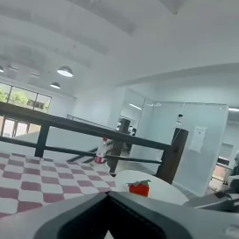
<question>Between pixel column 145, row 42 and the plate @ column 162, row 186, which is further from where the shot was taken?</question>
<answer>Probably pixel column 145, row 42.</answer>
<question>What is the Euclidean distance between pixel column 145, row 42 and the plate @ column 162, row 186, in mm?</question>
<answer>~3524 mm</answer>
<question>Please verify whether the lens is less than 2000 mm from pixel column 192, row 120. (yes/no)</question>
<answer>no</answer>
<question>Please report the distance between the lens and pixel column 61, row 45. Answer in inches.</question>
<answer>The depth is 167 in.</answer>
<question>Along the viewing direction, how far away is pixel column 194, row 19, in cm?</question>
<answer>Depth: 208 cm.</answer>
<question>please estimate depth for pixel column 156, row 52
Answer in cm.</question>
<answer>Estimated at 267 cm.</answer>
